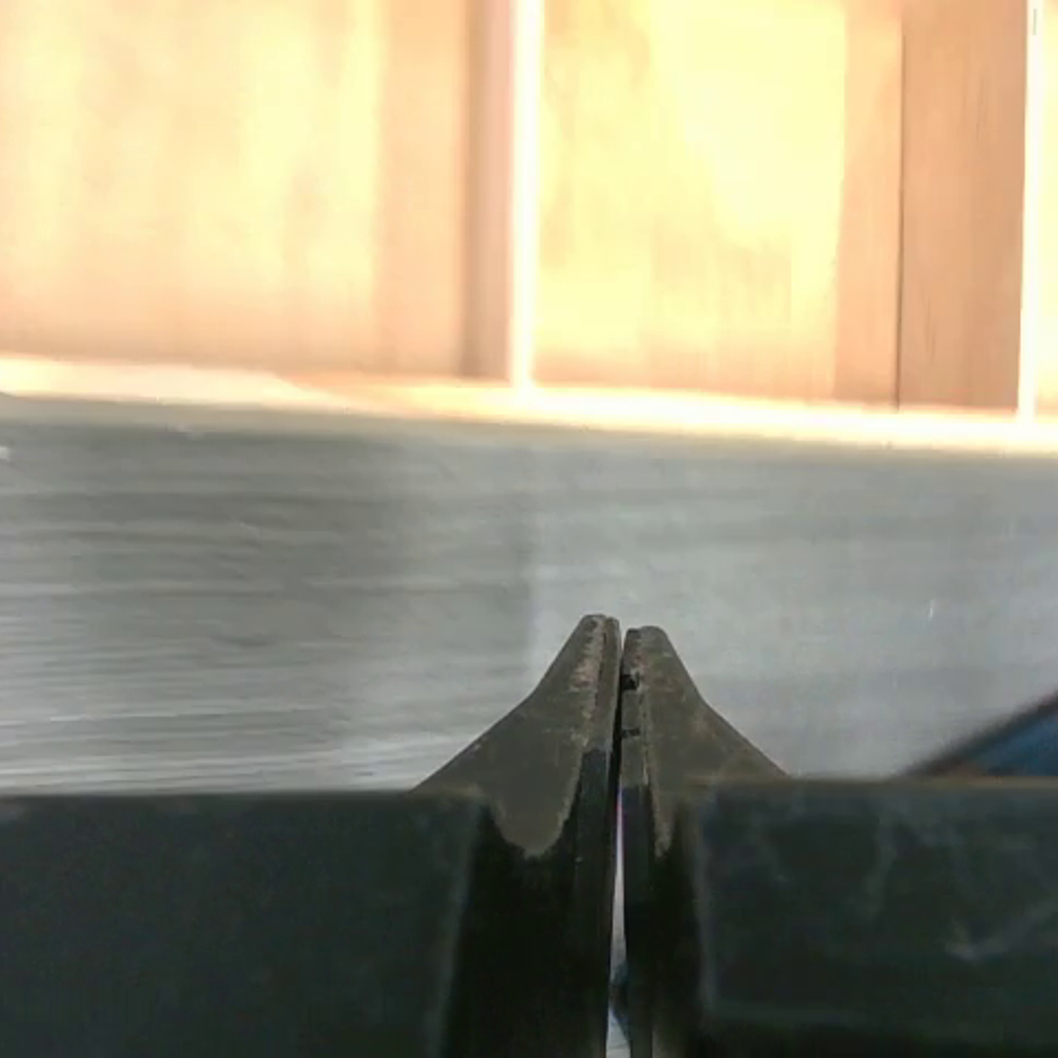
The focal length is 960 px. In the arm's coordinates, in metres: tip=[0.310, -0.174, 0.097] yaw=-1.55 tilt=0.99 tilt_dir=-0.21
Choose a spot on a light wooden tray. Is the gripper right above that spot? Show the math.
Light wooden tray: pixel (992, 225)
Spot straight below the gripper: (518, 636)
Gap right in the picture ~ 0.096 m
Gap up in the picture ~ 0.091 m
Picture right, in the arm's axes = (cos(yaw), sin(yaw)) = (cos(-1.55), sin(-1.55)) = (0.021, -1.000)
Picture up, in the arm's axes = (-sin(yaw), cos(yaw)) = (1.000, 0.021)
Move = gap right * picture right + gap up * picture up = 0.096 * (0.021, -1.000) + 0.091 * (1.000, 0.021) = (0.093, -0.094) m
Target = tip + move = (0.310, -0.174) + (0.093, -0.094) = (0.403, -0.268) m
Length of the move = sqrt(0.093**2 + (-0.094)**2) = 0.132 m
Lined up (within 0.02 m)? 0.132 >= 0.02, so no
